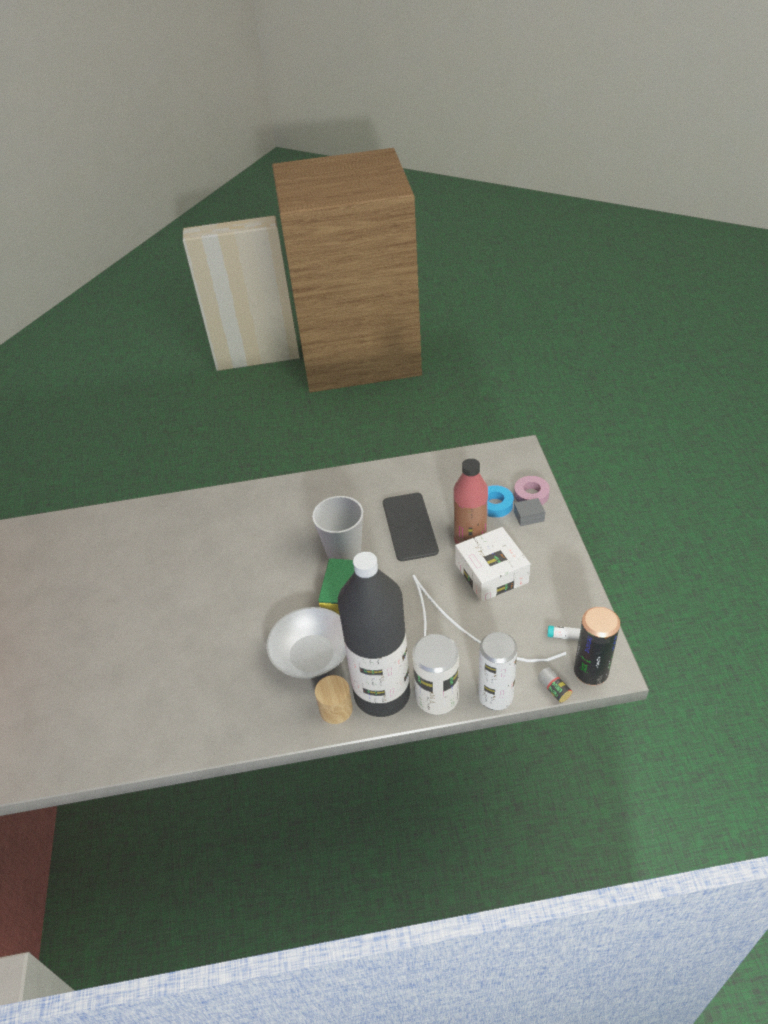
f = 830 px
- Tell me the distance from the viewpoint to pixel (x=660, y=729).
A: 201cm B: 291cm C: 139cm D: 96cm
- A: 201cm
- Tell me how far it is between the phone at (x=410, y=527) and the cylinder at (x=334, y=699).
A: 20cm B: 28cm C: 40cm
- C: 40cm
- I need to know which of the phone at (x=410, y=527) and the cylinder at (x=334, y=699) is farther from the camera.
A: the phone B: the cylinder
- A: the phone
- Is it the case that pixel (x=502, y=506) lies farther from the camera than pixel (x=363, y=625)?
A: No B: Yes
- B: Yes
